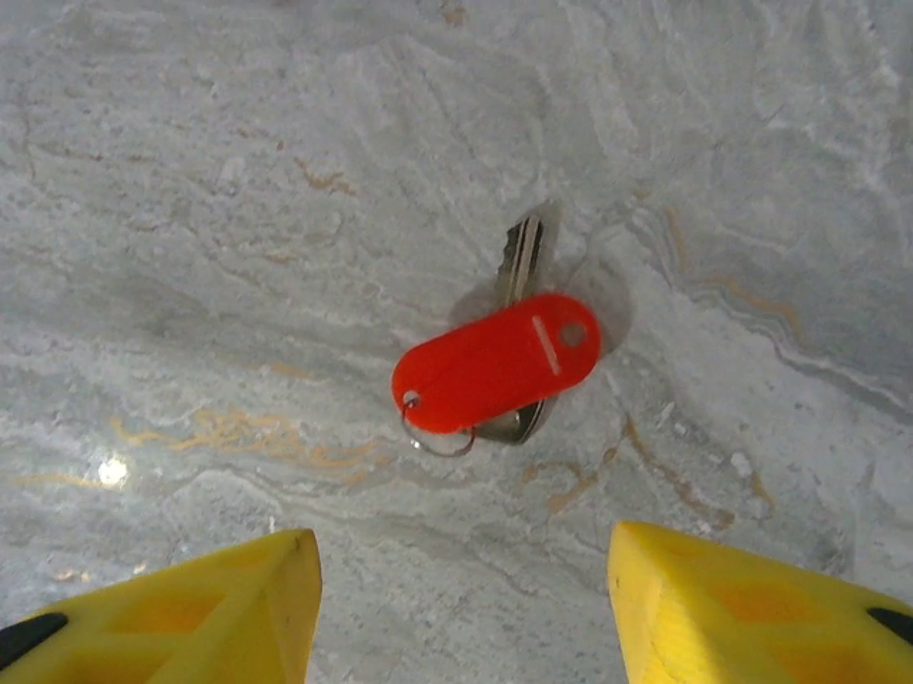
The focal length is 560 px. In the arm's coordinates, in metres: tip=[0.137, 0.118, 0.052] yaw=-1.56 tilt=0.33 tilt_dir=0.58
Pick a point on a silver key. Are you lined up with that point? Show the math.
Silver key: at (511, 428)
Spot straight below the gripper: (495, 459)
Offset right in the picture ≈ 0.003 m
Offset up in the picture ≈ 0.009 m
Picture right, in the arm's axes = (cos(yaw), sin(yaw)) = (cos(-1.56), sin(-1.56)) = (0.011, -1.000)
Picture up, in the arm's axes = (-sin(yaw), cos(yaw)) = (1.000, 0.011)
Move = offset right × picture right + offset up × picture up = 0.003 × (0.011, -1.000) + 0.009 × (1.000, 0.011) = (0.009, -0.003) m
Target = tip + move = (0.137, 0.118) + (0.009, -0.003) = (0.146, 0.115) m
Length of the move = √(0.009² + (-0.003)²) = 0.009 m
Lined up (within 0.02 m)? 0.009 < 0.02, so yes
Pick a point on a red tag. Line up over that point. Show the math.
Red tag: at (492, 366)
Spot straight below the gripper: (495, 459)
Offset right in the picture ≈ 0.000 m
Offset up in the picture ≈ 0.025 m
Picture right, in the arm's axes = (cos(yaw), sin(yaw)) = (cos(-1.56), sin(-1.56)) = (0.011, -1.000)
Picture up, in the arm's axes = (-sin(yaw), cos(yaw)) = (1.000, 0.011)
Move = offset right × picture right + offset up × picture up = 0.000 × (0.011, -1.000) + 0.025 × (1.000, 0.011) = (0.025, 0.000) m
Target = tip + move = (0.137, 0.118) + (0.025, 0.000) = (0.162, 0.118) m
Length of the move = √(0.025² + 0.000²) = 0.025 m
Lined up to begin with (within 0.02 m)? 0.025 ≥ 0.02, so no
